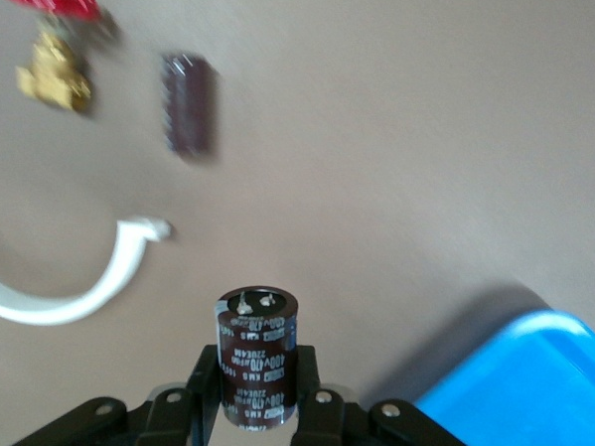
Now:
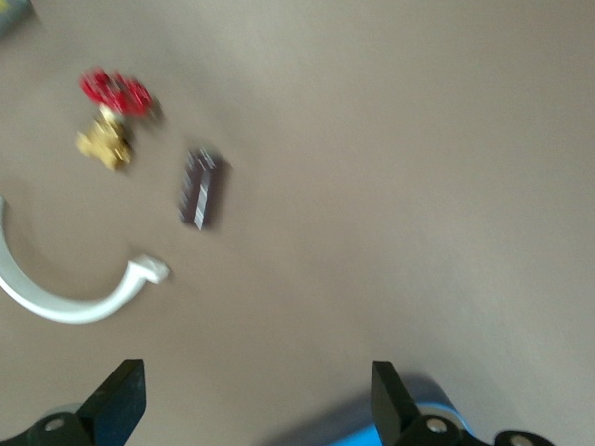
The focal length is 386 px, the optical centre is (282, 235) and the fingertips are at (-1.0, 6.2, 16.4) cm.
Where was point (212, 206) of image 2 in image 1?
[205, 125]
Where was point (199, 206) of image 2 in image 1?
[190, 125]
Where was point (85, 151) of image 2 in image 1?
[31, 91]
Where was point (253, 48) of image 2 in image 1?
out of view
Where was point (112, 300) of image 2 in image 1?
[109, 279]
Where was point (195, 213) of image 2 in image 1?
[186, 135]
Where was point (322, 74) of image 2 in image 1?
out of view
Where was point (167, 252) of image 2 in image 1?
[162, 205]
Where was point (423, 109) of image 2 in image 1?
out of view
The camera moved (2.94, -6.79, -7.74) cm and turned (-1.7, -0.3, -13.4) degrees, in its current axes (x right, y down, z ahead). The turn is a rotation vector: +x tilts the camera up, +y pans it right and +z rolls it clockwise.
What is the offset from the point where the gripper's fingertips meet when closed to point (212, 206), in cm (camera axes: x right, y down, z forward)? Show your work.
Match in image 1: (205, 125)
Lens distortion: small
Without the rotation = (205, 125) rotated by (1.7, 0.3, 13.4) degrees = (236, 98)
Shift in y = 98 - 206 = -108 px
Pixels from centre = 98 - 235 = -137 px
Depth = (focal length · move down - pixels from centre · move ahead) / shift = (386 · (-6.79) - (-137) · (-7.74)) / (-108) = (-2620.94 - 1060.38) / (-108) = -3681.32 / (-108) = 34.1 cm
Right of the camera = (x - centre x) · depth / focal length = (212 - 282) · 34.1 / 386 = -6.2 cm
Down from the camera = (y - centre y) · depth / focal length = (206 - 235) · 34.1 / 386 = -2.6 cm
Offset = (right, down, depth) - fingertips = (-6.2, -2.6, 34.1) - (-1.0, 6.2, 16.4) = (-5.2, -8.8, 17.7) cm
Would closing now pinch that exact spot? no
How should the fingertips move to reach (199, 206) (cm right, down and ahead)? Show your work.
Match in image 1: (190, 125)
Lens distortion: small
Without the rotation = (190, 125) rotated by (1.7, 0.3, 13.4) degrees = (221, 94)
Shift in y = 94 - 206 = -112 px
Pixels from centre = 94 - 235 = -141 px
Depth = (focal length · move down - pixels from centre · move ahead) / shift = (386 · (-6.79) - (-141) · (-7.74)) / (-112) = (-2620.94 - 1091.34) / (-112) = -3712.28 / (-112) = 33.1 cm
Right of the camera = (x - centre x) · depth / focal length = (199 - 282) · 33.1 / 386 = -7.1 cm
Down from the camera = (y - centre y) · depth / focal length = (206 - 235) · 33.1 / 386 = -2.5 cm
Offset = (right, down, depth) - fingertips = (-7.1, -2.5, 33.1) - (-1.0, 6.2, 16.4) = (-6.1, -8.7, 16.7) cm
Would closing now pinch that exact spot? no
